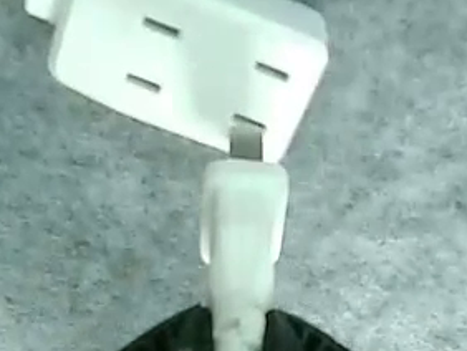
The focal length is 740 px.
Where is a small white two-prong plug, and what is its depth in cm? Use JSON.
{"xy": [242, 232], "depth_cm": 12.3}
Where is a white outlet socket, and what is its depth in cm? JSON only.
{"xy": [179, 47], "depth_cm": 13.7}
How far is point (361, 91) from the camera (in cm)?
16.3
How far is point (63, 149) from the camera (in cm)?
17.7
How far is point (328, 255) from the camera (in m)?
0.193
